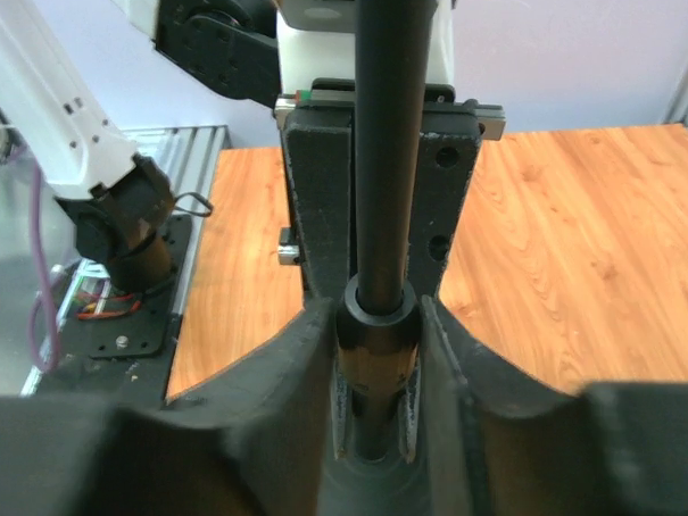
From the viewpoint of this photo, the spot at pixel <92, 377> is 47cm away.
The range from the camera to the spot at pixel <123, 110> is 74cm.
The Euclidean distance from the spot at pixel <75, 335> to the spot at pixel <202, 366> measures 14cm.
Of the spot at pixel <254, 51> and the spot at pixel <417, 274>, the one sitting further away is the spot at pixel <254, 51>.
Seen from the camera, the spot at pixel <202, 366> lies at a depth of 48cm.
